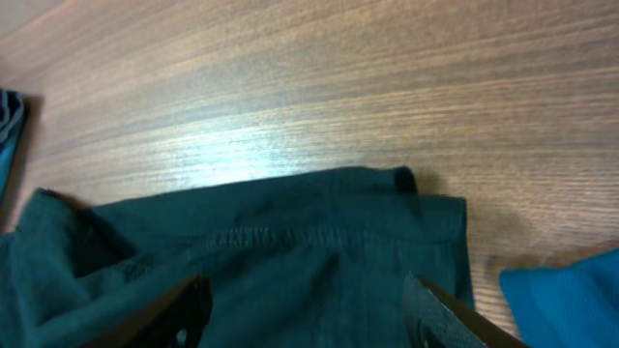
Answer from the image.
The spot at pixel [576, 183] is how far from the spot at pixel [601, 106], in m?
approximately 0.038m
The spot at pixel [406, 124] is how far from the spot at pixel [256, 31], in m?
approximately 0.154m
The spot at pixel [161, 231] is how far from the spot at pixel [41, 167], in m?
approximately 0.260m
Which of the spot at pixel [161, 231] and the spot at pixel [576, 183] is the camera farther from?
the spot at pixel [161, 231]
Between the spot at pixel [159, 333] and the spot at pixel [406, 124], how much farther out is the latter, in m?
approximately 0.125m
